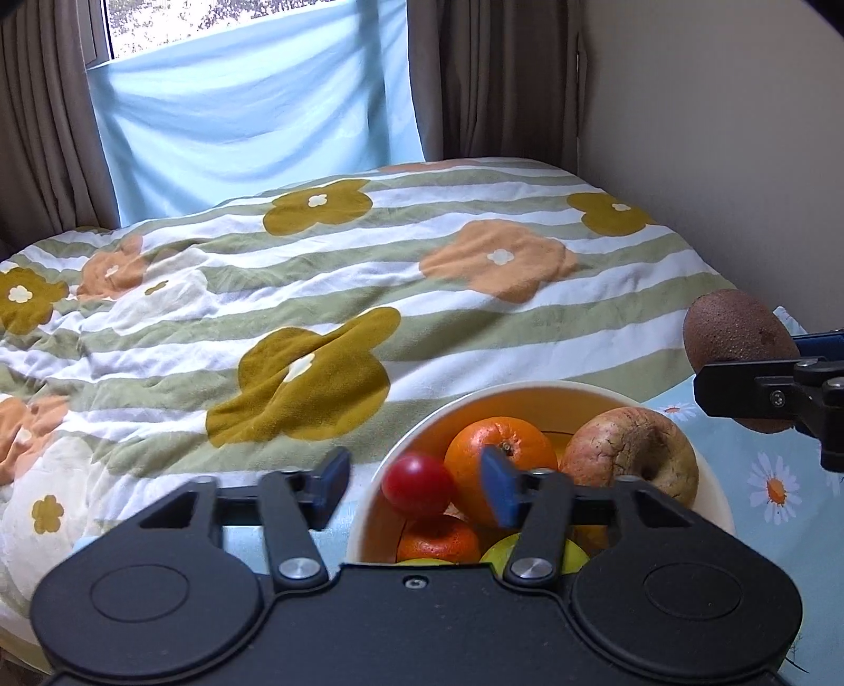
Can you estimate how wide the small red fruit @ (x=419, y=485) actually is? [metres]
0.03 m
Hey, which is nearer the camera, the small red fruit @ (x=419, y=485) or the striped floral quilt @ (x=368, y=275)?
The small red fruit
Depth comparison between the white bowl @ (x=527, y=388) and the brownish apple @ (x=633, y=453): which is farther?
The white bowl
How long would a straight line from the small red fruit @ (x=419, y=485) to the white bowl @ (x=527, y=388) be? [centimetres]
9 cm
